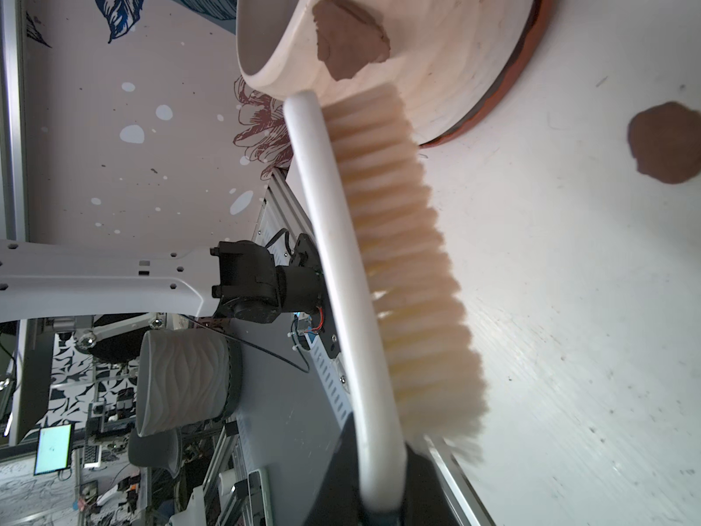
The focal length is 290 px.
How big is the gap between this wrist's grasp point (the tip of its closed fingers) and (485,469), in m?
0.203

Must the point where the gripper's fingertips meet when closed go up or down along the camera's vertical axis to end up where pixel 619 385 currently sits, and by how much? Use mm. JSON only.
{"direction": "down", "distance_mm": 21}

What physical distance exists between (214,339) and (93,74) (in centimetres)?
49.3

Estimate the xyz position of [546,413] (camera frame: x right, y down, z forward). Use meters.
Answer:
(0.141, 0.100, 0.199)

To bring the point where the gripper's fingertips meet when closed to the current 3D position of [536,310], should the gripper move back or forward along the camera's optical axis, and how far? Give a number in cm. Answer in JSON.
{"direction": "forward", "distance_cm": 11.3}

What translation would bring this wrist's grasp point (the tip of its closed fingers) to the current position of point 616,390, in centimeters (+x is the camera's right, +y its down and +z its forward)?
(15.5, 2.4, 7.2)

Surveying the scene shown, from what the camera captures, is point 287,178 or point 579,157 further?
point 287,178

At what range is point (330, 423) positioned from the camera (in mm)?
414

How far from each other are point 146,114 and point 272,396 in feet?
1.648

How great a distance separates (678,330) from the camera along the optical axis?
14.7 centimetres

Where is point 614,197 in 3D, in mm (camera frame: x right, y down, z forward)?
(170, -39, 172)

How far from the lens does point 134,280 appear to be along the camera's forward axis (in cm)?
30.8

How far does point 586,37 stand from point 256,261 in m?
0.371

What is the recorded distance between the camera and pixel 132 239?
0.631m

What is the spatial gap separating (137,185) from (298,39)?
55.0 centimetres

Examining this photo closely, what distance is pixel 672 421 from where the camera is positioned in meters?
0.147

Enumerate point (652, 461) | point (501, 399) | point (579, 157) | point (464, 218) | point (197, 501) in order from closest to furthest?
point (652, 461) < point (579, 157) < point (501, 399) < point (464, 218) < point (197, 501)

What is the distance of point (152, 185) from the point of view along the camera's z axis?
1.924 ft

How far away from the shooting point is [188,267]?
0.340 m

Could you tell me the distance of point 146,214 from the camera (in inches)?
24.06

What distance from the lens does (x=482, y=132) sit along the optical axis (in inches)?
9.89

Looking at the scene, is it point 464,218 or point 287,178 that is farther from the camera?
point 287,178

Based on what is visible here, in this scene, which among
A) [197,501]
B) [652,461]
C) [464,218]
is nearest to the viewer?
[652,461]

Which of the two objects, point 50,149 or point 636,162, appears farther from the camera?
point 50,149

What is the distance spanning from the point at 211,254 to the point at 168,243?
1.231 ft

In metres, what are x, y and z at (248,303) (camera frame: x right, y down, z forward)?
(-0.119, 0.045, 0.367)

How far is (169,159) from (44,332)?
0.536 metres
